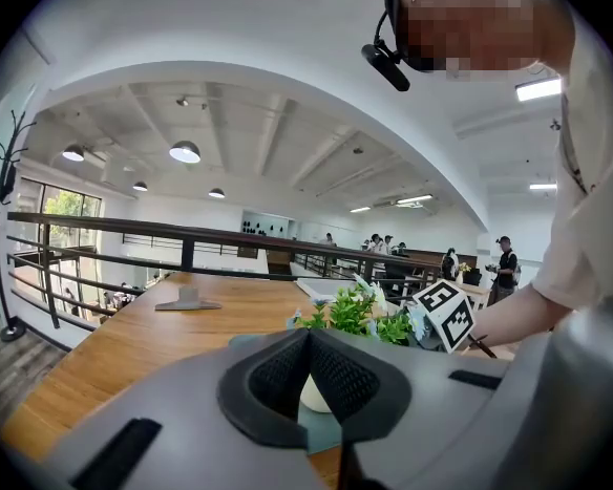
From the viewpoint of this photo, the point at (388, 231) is five hundred ninety-eight centimetres away.
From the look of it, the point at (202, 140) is three hundred sixty-five centimetres from the camera.
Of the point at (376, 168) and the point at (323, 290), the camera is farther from the point at (376, 168).
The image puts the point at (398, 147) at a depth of one hundred forty centimetres.
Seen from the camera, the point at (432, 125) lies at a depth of one hundred sixty-two centimetres.
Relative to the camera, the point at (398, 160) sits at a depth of three hundred forty-four centimetres.
